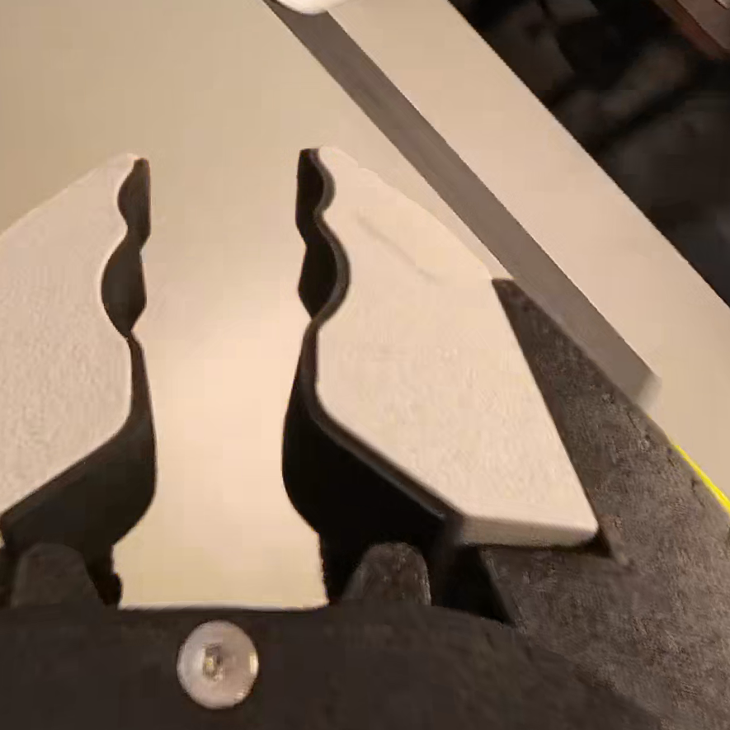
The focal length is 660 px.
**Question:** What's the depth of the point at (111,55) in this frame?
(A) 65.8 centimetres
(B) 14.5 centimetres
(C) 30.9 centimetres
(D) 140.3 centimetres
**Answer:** C

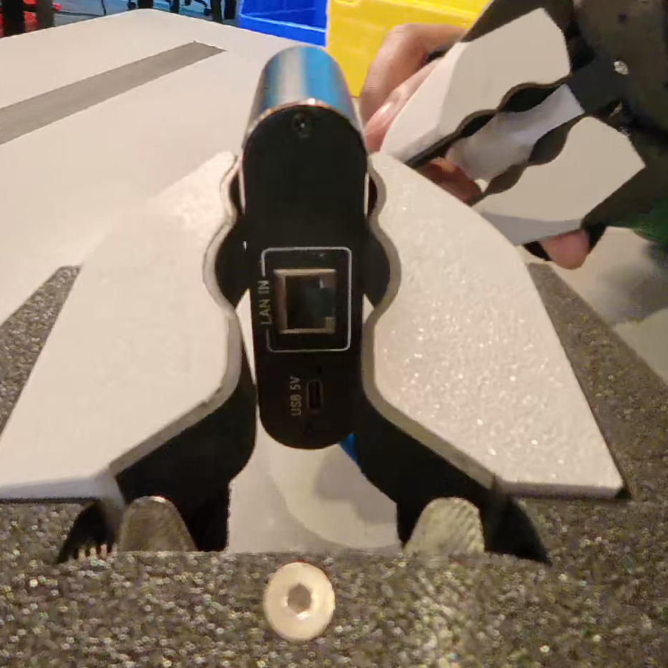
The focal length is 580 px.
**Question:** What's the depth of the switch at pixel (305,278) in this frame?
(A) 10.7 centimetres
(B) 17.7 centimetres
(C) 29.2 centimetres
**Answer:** A

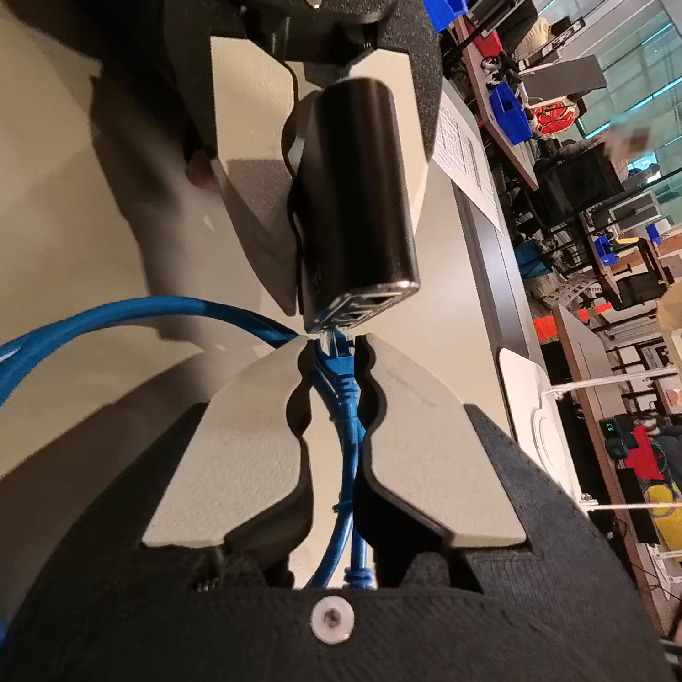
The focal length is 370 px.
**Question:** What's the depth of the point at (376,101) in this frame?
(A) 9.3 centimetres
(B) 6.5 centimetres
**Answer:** A

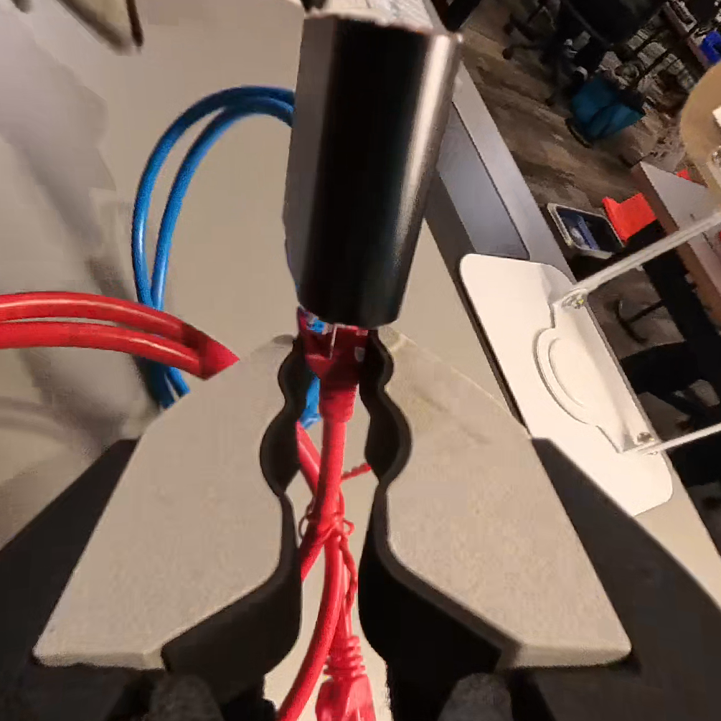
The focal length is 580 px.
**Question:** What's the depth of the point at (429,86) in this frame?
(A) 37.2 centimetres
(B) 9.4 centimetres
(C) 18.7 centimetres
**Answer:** B

